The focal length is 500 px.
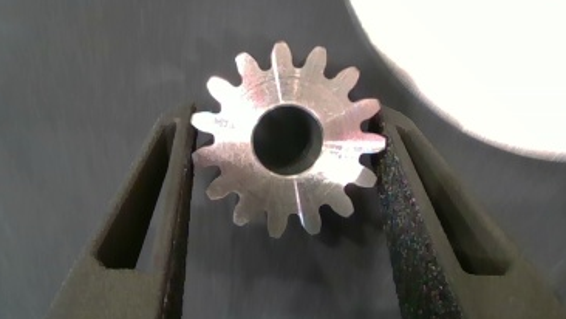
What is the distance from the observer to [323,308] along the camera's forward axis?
0.152 m

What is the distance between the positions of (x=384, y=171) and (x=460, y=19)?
53 millimetres

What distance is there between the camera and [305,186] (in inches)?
4.49

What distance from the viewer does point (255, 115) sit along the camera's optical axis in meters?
0.112

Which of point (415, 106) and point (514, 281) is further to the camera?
point (415, 106)

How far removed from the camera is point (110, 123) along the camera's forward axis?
0.467ft

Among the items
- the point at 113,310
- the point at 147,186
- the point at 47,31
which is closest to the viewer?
the point at 113,310

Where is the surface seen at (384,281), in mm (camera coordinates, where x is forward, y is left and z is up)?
(152, -29, -35)

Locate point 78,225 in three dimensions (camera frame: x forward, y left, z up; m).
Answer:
(0.145, 0.061, -0.020)

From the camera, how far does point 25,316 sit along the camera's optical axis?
0.147 metres

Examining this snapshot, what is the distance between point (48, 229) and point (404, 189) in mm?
104

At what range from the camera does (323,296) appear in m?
0.151

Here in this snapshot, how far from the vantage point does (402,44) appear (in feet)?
0.455

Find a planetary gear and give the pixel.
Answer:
[288,137]

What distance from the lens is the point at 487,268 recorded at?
3.38 inches

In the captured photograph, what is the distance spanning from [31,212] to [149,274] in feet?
0.293

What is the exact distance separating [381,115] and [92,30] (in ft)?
0.278

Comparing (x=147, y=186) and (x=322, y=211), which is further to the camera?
(x=322, y=211)
